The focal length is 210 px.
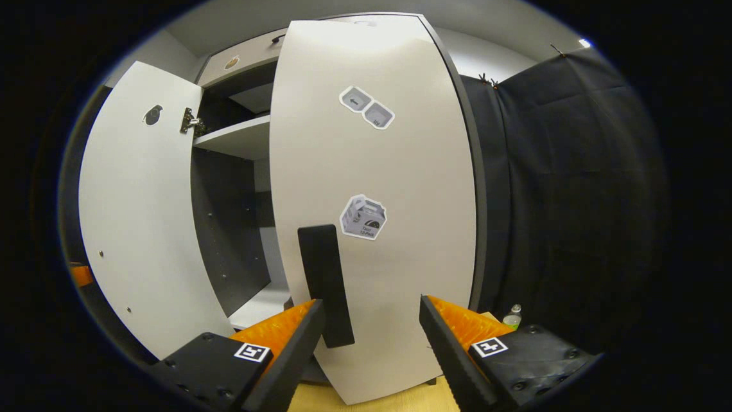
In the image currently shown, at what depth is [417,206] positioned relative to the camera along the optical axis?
9.94 inches

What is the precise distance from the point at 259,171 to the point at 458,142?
21.81 inches

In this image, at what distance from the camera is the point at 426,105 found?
0.248 metres

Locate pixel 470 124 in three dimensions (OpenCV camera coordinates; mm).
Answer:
(156, -139, 258)

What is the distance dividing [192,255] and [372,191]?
0.344 m

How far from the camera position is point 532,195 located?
77.2cm

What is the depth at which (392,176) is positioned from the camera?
0.800 ft

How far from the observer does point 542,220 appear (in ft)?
2.337

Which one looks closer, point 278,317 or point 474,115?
point 278,317

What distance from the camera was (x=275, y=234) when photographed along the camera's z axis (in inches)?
22.90

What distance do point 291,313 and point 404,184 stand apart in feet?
0.653

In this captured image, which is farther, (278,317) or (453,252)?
(453,252)

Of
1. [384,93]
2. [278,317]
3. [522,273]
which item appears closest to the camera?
[278,317]

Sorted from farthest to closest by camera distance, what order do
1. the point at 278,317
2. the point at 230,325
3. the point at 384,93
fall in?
1. the point at 230,325
2. the point at 384,93
3. the point at 278,317

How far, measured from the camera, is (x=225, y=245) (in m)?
0.384

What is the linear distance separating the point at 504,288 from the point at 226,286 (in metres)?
1.299

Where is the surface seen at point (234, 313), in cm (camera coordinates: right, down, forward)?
(-31.4, 28.9, 35.1)

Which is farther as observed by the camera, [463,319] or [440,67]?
[440,67]

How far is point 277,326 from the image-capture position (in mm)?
92

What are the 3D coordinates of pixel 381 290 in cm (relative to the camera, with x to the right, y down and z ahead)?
(2.1, 12.6, 25.2)

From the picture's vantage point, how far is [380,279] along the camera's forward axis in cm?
25.0

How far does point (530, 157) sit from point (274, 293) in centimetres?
124.4

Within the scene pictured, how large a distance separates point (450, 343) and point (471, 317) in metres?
0.028
